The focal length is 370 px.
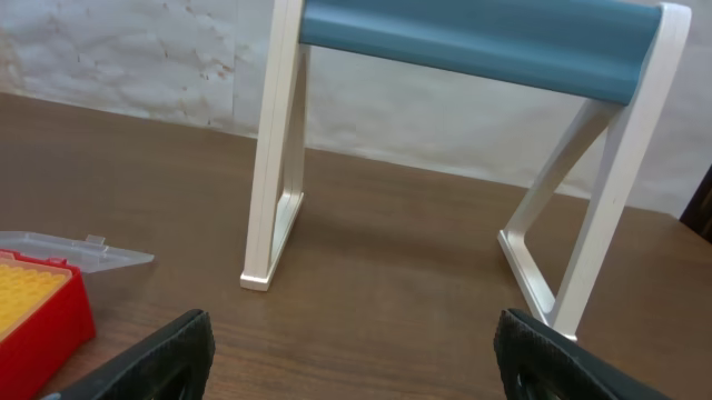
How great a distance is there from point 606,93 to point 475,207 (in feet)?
0.90

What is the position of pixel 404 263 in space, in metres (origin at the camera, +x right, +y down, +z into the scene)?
(0.055, 0.067, 0.394)

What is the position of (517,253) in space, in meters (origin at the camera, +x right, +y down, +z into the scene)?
(0.188, 0.060, 0.415)

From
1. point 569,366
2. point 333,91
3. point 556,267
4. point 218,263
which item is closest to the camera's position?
point 569,366

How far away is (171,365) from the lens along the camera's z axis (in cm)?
7.6

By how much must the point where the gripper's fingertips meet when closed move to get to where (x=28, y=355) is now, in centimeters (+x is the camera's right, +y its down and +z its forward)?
(-18.9, 5.9, 11.0)

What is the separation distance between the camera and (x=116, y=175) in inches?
17.82

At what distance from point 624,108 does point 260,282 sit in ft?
1.07

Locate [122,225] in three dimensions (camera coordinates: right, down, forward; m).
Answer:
(-0.239, 0.024, 0.375)

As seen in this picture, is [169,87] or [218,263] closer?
[218,263]

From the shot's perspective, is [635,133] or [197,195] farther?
[197,195]

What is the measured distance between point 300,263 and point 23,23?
605mm

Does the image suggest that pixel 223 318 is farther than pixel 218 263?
No

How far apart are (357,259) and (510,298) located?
162 millimetres

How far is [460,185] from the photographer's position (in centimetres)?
58.4

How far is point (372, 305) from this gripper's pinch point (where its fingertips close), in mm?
246

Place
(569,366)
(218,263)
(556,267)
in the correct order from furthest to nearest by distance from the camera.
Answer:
(556,267), (218,263), (569,366)

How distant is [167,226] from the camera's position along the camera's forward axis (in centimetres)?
38.5

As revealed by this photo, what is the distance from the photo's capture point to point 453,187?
0.58 m

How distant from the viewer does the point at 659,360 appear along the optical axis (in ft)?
1.08

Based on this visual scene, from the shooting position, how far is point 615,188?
0.930 ft

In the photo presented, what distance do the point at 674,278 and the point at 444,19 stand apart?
0.45 m

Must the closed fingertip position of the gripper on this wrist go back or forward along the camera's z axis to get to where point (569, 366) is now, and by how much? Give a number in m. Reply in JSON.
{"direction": "back", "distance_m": 0.031}

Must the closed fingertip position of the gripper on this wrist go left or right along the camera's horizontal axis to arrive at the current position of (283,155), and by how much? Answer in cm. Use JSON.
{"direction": "left", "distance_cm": 5.9}

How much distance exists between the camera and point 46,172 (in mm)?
432

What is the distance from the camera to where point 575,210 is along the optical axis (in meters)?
0.57

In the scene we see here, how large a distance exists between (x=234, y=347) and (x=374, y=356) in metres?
0.11
